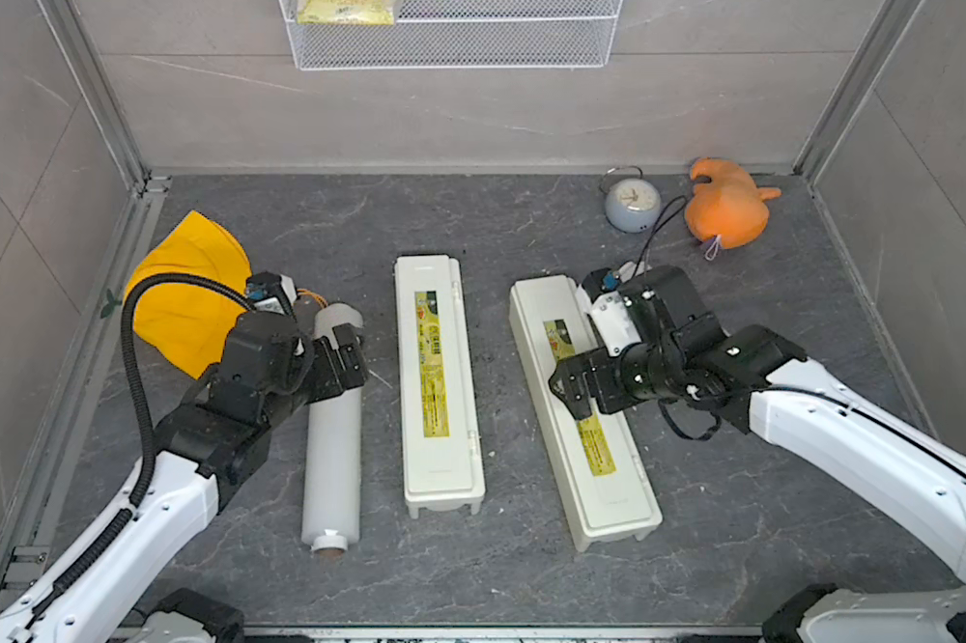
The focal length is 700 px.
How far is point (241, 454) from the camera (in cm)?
58.0
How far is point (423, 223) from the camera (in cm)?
116.0
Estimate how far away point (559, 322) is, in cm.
93.2
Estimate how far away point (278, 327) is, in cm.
62.8
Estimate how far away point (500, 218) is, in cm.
116.4
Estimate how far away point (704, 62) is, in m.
1.086
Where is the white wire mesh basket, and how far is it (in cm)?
(571, 12), 89.6 cm
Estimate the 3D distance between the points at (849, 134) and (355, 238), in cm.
84.3
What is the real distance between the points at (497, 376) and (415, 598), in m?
0.302
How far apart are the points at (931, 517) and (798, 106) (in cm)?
86.3
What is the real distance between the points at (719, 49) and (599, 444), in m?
0.630
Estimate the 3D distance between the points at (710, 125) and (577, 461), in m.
0.662
